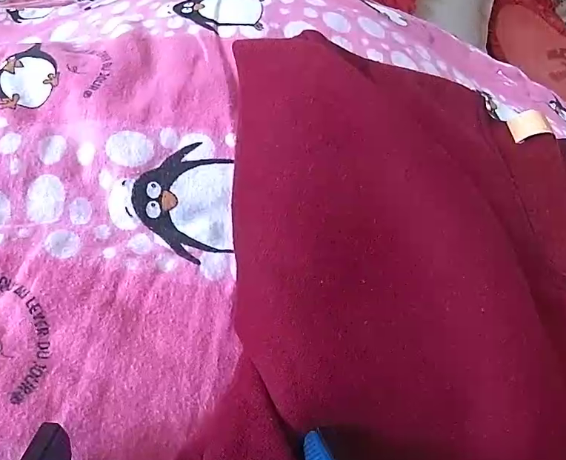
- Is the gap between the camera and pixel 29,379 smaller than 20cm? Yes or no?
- yes
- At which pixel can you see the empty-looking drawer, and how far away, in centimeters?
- not in view
